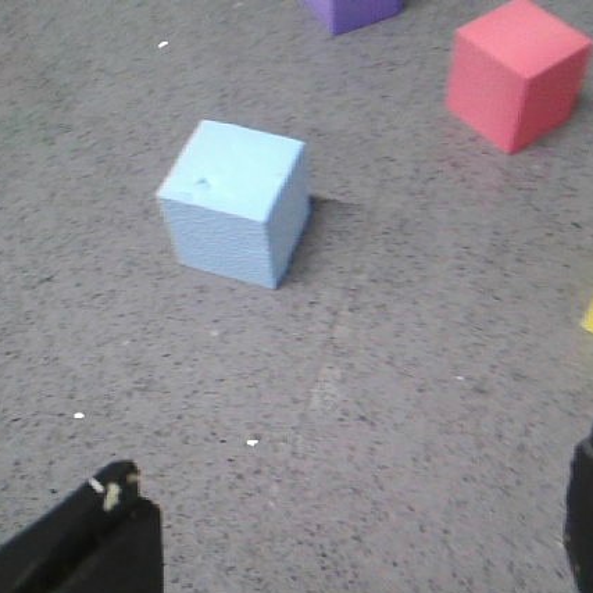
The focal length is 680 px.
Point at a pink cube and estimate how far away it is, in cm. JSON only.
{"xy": [520, 59], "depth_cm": 41.3}
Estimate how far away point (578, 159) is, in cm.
45.1
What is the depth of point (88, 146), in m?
0.451
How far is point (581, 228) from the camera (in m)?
0.418
